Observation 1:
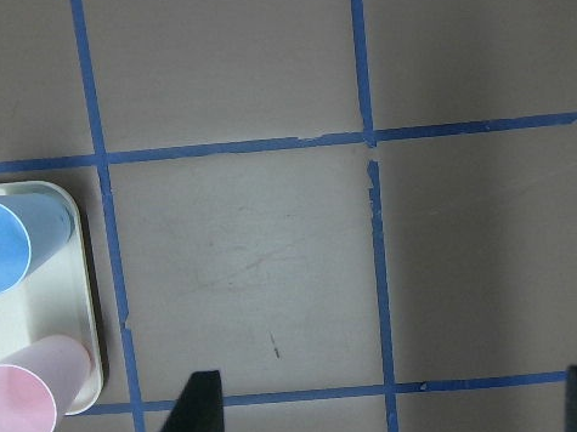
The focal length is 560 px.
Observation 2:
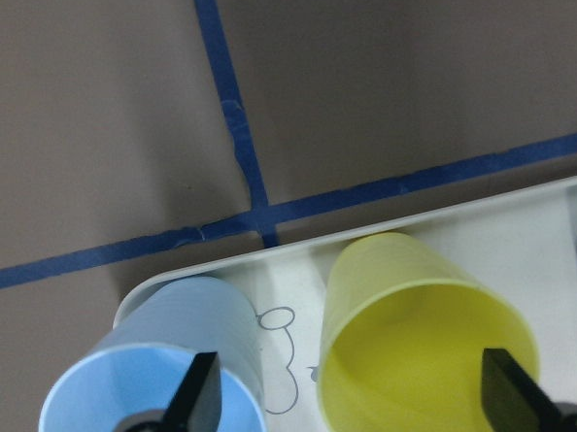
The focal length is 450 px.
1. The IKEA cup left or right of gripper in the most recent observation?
right
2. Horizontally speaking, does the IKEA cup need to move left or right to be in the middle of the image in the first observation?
right
